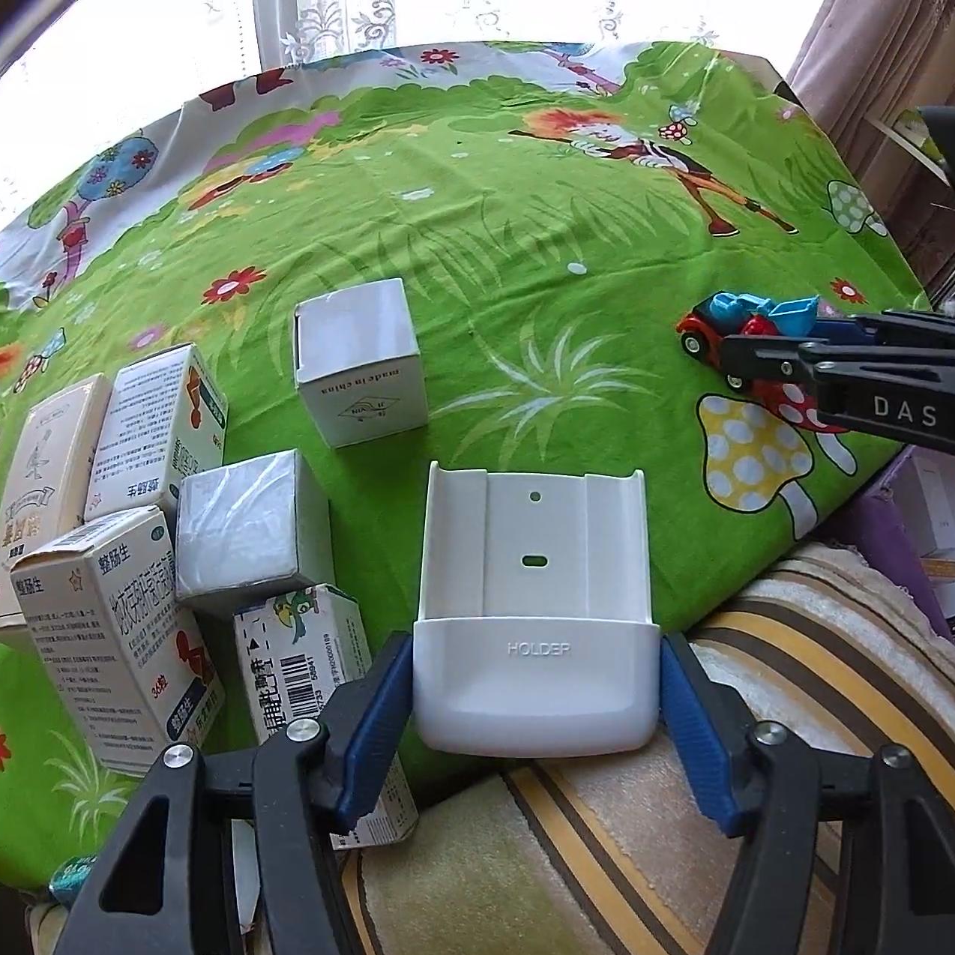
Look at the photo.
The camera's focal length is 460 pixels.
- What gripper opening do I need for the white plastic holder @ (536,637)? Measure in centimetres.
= 6.3
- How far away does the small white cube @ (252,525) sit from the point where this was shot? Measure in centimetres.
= 11.3
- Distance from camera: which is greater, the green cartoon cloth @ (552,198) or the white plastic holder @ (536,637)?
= green cartoon cloth
